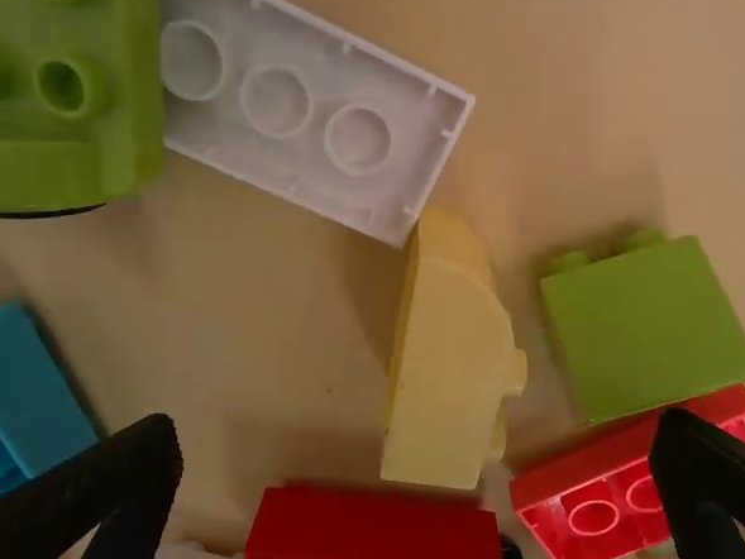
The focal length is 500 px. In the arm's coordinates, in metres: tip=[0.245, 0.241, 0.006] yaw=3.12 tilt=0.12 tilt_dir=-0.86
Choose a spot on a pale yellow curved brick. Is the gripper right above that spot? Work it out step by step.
Pale yellow curved brick: at (444, 363)
Going straight down, the gripper lands at: (418, 439)
Error right in the image ≈ 0.005 m
Error up in the image ≈ 0.018 m
Image right, in the arm's axes = (cos(yaw), sin(yaw)) = (cos(3.12), sin(3.12)) = (-1.000, 0.022)
Image up, in the arm's axes = (-sin(yaw), cos(yaw)) = (-0.022, -1.000)
Move = error right × image right + error up × image up = 0.005 × (-1.000, 0.022) + 0.018 × (-0.022, -1.000) = (-0.005, -0.018) m
New position = tip + move = (0.245, 0.241) + (-0.005, -0.018) = (0.240, 0.223) m
Length of the move = √((-0.005)² + (-0.018)²) = 0.019 m
Lined up (within 0.02 m)? 0.019 < 0.02, so yes
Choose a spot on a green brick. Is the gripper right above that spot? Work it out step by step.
Green brick: at (649, 324)
Going straight down, the gripper lands at: (418, 439)
Error right in the image ≈ 0.044 m
Error up in the image ≈ 0.021 m
Image right, in the arm's axes = (cos(yaw), sin(yaw)) = (cos(3.12), sin(3.12)) = (-1.000, 0.022)
Image up, in the arm's axes = (-sin(yaw), cos(yaw)) = (-0.022, -1.000)
Move = error right × image right + error up × image up = 0.044 × (-1.000, 0.022) + 0.021 × (-0.022, -1.000) = (-0.044, -0.020) m
New position = tip + move = (0.245, 0.241) + (-0.044, -0.020) = (0.201, 0.221) m
Length of the move = √((-0.044)² + (-0.020)²) = 0.048 m
Lined up (within 0.02 m)? 0.048 ≥ 0.02, so no
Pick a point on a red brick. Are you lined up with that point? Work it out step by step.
Red brick: at (372, 524)
Going straight down, the gripper lands at: (418, 439)
Error right in the image ≈ -0.014 m
Error up in the image ≈ -0.047 m
Image right, in the arm's axes = (cos(yaw), sin(yaw)) = (cos(3.12), sin(3.12)) = (-1.000, 0.022)
Image up, in the arm's axes = (-sin(yaw), cos(yaw)) = (-0.022, -1.000)
Move = error right × image right + error up × image up = -0.014 × (-1.000, 0.022) + (-0.047) × (-0.022, -1.000) = (0.015, 0.047) m
New position = tip + move = (0.245, 0.241) + (0.015, 0.047) = (0.260, 0.288) m
Length of the move = √(0.015² + 0.047²) = 0.049 m
Lined up (within 0.02 m)? 0.049 ≥ 0.02, so no
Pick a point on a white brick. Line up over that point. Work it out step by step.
White brick: at (297, 99)
Going straight down, the gripper lands at: (418, 439)
Error right in the image ≈ -0.023 m
Error up in the image ≈ 0.062 m
Image right, in the arm's axes = (cos(yaw), sin(yaw)) = (cos(3.12), sin(3.12)) = (-1.000, 0.022)
Image up, in the arm's axes = (-sin(yaw), cos(yaw)) = (-0.022, -1.000)
Move = error right × image right + error up × image up = -0.023 × (-1.000, 0.022) + 0.062 × (-0.022, -1.000) = (0.022, -0.063) m
New position = tip + move = (0.245, 0.241) + (0.022, -0.063) = (0.267, 0.178) m
Length of the move = √(0.022² + (-0.063)²) = 0.067 m
Already lined up (within 0.02 m)? 0.067 ≥ 0.02, so no
